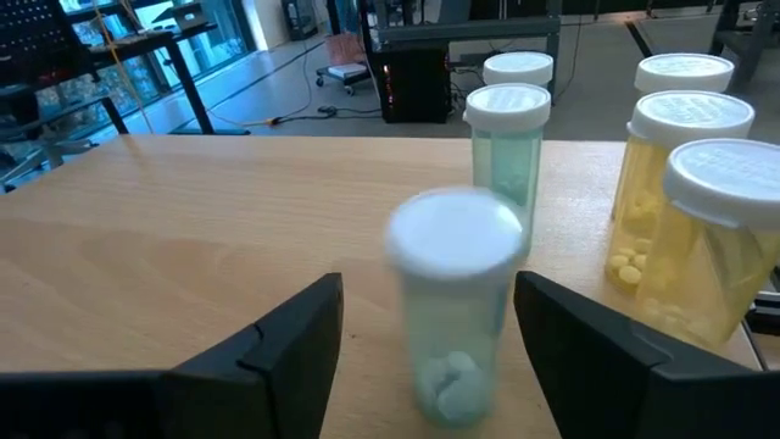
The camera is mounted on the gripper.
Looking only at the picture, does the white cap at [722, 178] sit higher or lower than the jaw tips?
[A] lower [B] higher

B

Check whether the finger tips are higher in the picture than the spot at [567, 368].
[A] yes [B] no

A

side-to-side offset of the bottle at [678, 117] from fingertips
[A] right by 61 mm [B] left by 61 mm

A

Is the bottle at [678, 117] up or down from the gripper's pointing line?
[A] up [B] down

A

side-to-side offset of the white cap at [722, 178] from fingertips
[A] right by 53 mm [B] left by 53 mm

A

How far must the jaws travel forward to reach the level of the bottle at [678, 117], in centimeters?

0.7 cm.

